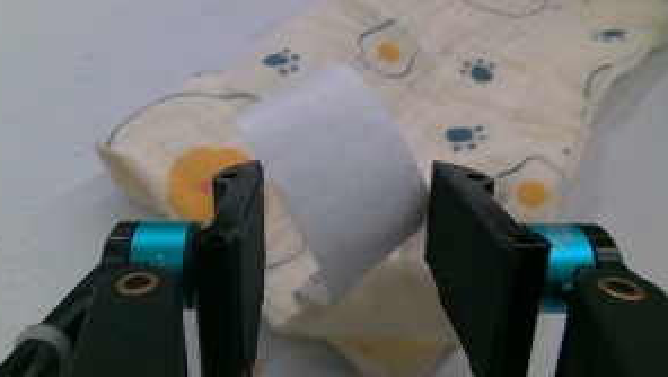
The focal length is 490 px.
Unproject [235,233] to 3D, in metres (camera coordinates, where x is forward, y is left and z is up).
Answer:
(0.074, 0.015, -0.007)

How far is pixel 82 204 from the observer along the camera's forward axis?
0.576 ft

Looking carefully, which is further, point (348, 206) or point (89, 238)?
point (89, 238)

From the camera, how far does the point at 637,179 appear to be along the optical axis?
20.3 centimetres

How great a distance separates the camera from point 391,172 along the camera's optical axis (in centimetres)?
10.7

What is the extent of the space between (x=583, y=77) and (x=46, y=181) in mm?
243

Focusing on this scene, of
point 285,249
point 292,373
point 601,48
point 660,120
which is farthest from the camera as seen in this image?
point 601,48

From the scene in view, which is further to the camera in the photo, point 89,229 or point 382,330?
point 89,229

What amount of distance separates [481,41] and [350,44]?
7.1 cm

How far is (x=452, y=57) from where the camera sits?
0.245m

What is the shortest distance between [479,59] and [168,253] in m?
0.209

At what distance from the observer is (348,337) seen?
14.7 centimetres

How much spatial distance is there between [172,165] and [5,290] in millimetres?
67

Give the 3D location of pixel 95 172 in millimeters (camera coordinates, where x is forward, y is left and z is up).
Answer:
(186, 93, 6)

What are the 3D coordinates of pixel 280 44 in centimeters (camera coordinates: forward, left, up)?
(23.3, 2.6, 6.9)

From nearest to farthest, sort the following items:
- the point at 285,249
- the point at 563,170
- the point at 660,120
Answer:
1. the point at 285,249
2. the point at 563,170
3. the point at 660,120

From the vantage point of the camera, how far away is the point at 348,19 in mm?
243

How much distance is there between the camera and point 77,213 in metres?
0.173

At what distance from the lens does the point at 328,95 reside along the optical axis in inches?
4.28

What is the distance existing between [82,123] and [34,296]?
0.267ft

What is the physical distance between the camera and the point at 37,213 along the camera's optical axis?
0.172 metres

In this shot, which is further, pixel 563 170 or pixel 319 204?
pixel 563 170

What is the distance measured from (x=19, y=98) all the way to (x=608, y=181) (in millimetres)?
253
